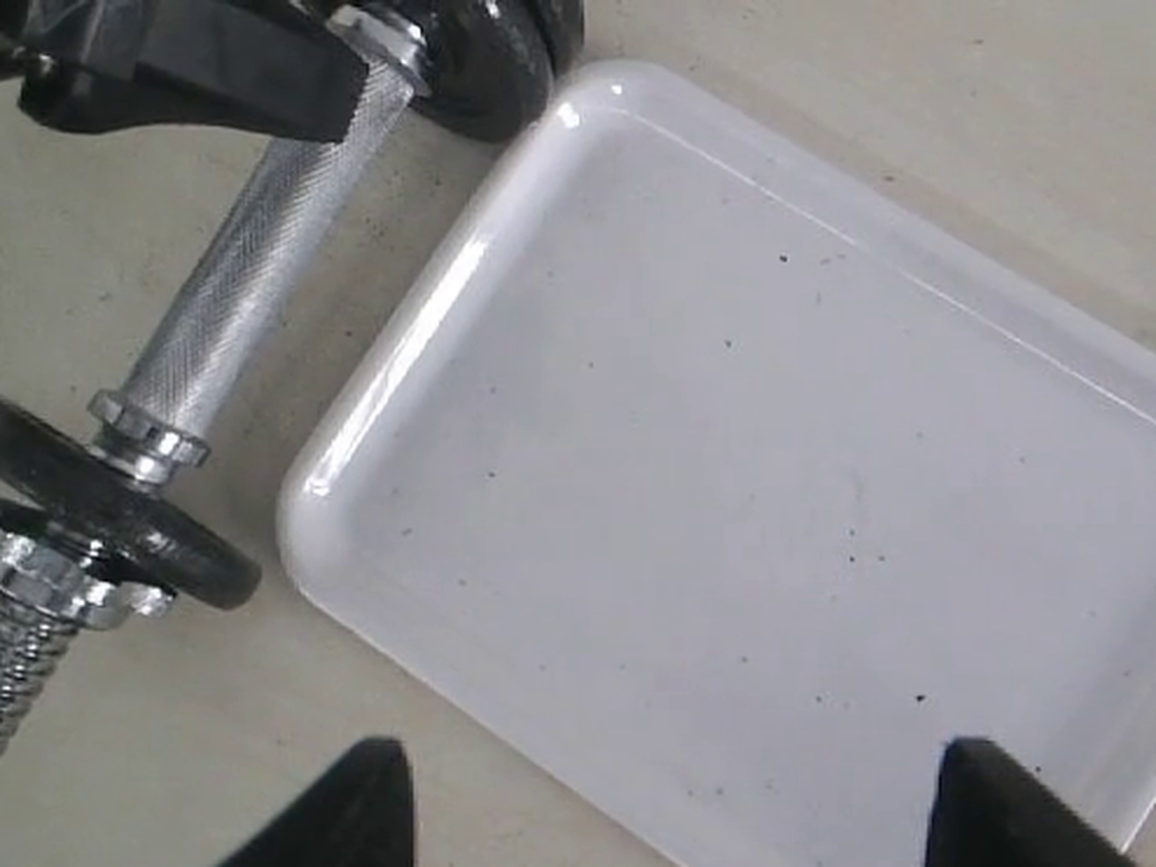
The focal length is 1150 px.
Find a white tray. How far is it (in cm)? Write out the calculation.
Pixel: (804, 512)
Edges: (602, 812), (982, 256)
Size in pixels = √((982 - 602)² + (812 - 256)²) = 673 px
Actual size ≈ 20.2 cm
Distance from the camera = focal length · actual size / size in pixels = 1150 · 20.2 / 673 = 34.5 cm
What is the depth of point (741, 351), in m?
0.356
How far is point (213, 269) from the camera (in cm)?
31.3
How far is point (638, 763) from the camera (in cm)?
34.3
